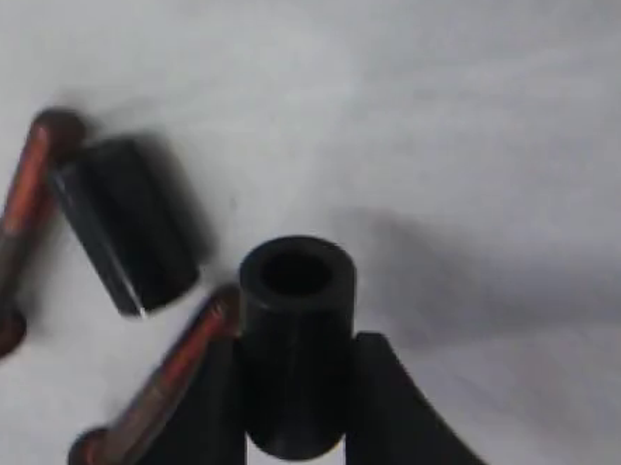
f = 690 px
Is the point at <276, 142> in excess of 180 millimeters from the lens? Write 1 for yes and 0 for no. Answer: 0
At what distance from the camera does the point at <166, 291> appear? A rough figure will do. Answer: 126 millimeters
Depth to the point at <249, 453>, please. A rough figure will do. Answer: 90 millimeters
